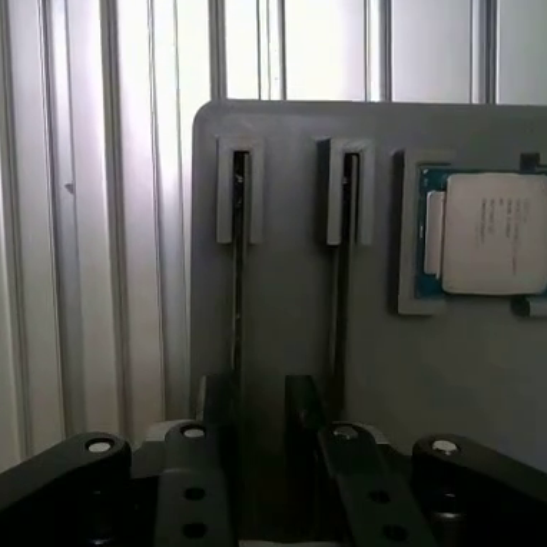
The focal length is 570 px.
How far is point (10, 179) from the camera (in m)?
0.215
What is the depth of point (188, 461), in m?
0.099
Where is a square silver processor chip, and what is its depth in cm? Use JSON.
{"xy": [496, 212], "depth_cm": 19.3}
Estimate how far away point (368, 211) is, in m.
0.183
